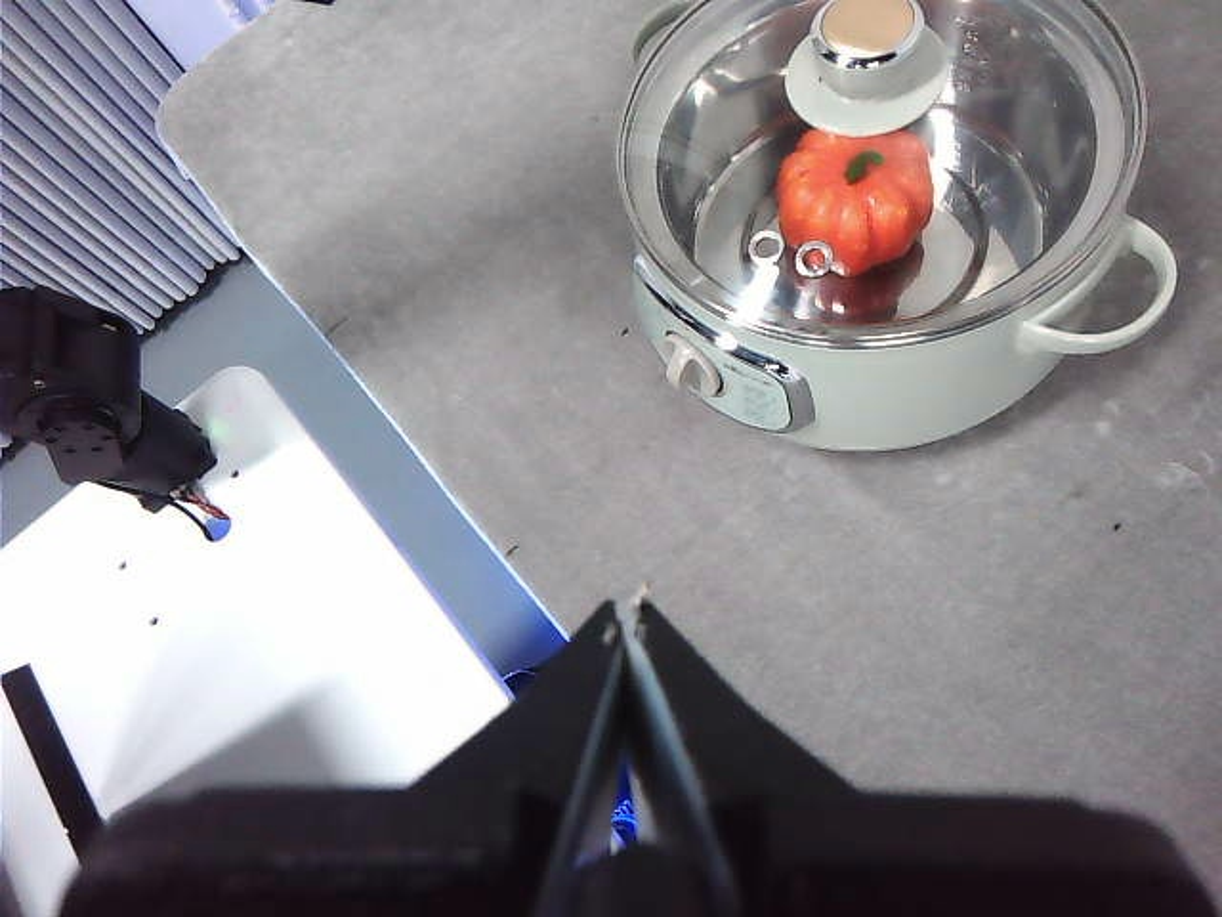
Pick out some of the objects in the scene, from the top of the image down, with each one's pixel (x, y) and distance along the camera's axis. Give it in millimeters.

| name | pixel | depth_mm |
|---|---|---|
| glass lid | [743, 184] | 525 |
| red pumpkin | [869, 199] | 436 |

